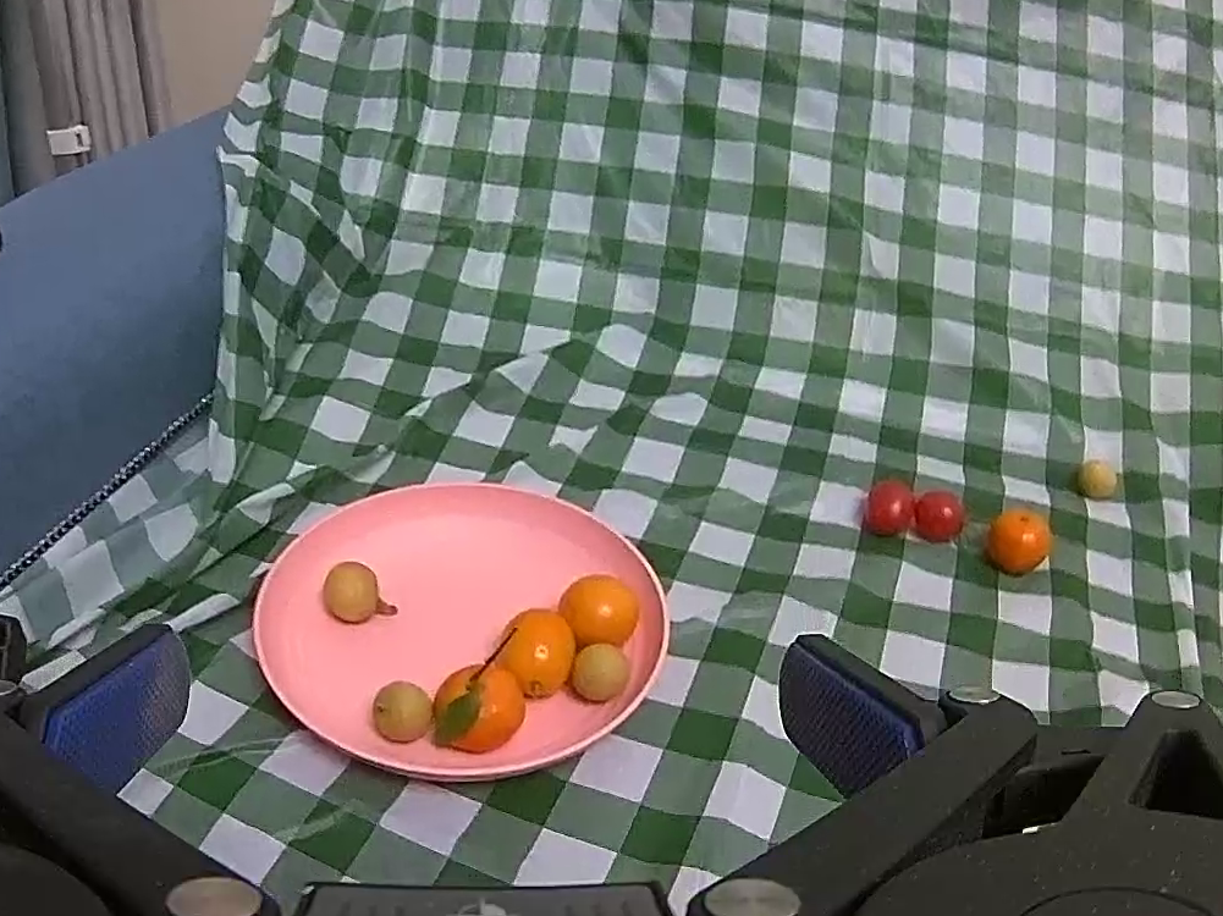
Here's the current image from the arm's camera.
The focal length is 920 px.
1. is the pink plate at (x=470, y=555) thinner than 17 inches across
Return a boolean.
true
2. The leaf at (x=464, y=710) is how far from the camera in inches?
The camera is 14.7 inches from the leaf at (x=464, y=710).
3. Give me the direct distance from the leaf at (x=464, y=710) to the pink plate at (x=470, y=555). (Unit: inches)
That's roughly 5.1 inches.
